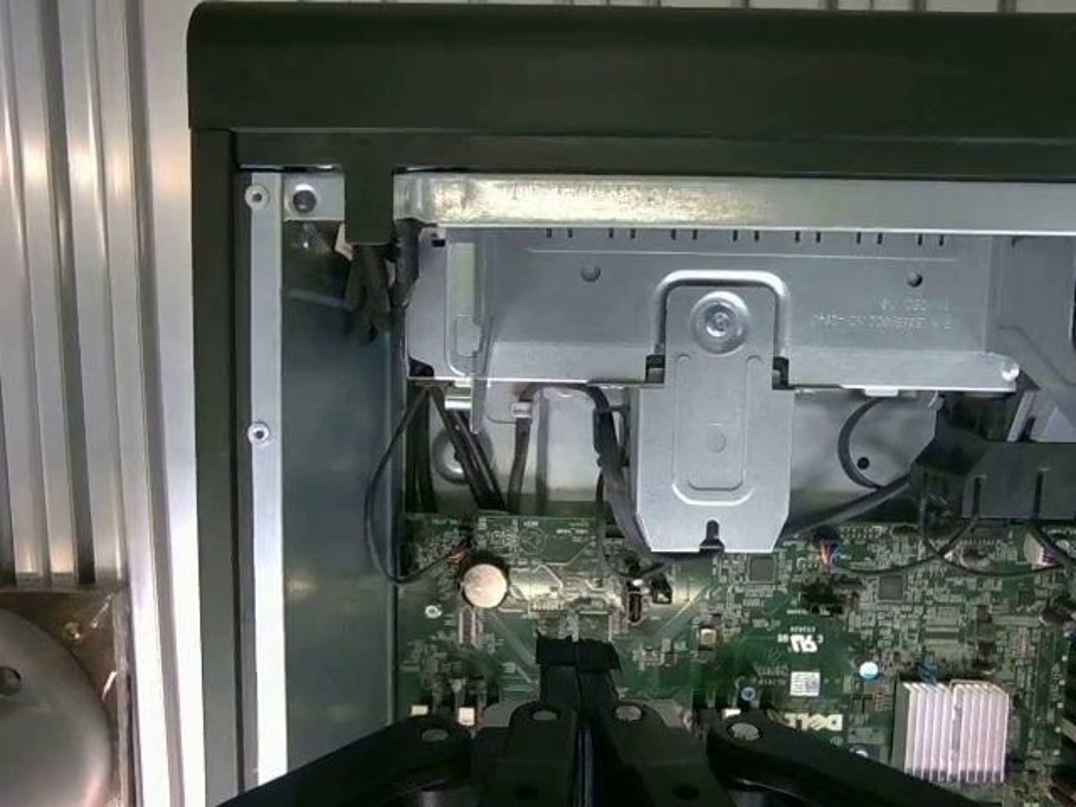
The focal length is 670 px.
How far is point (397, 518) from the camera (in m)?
0.30
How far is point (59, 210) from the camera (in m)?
0.32
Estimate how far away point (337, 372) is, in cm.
20.1
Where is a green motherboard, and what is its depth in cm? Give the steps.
Pixel: (801, 639)
Edge pixels: (399, 605), (1062, 694)
Span in the image = sqrt((1062 - 399)^2 + (694 - 605)^2) = 669 px
Real span ≈ 30.3 cm
Depth = focal length * real span / span in the image = 670 * 30.3 / 669 = 30.3 cm
